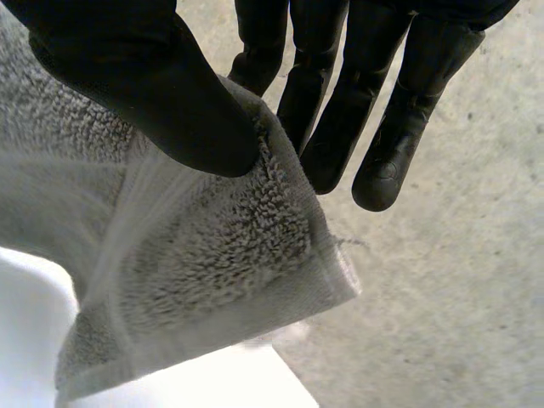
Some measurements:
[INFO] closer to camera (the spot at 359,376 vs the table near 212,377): The table near 212,377.
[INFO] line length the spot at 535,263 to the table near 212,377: 22.7 inches.
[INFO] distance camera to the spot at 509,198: 22.5 inches.
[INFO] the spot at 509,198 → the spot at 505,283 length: 5.9 inches.
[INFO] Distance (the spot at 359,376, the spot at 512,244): 14.9 inches.
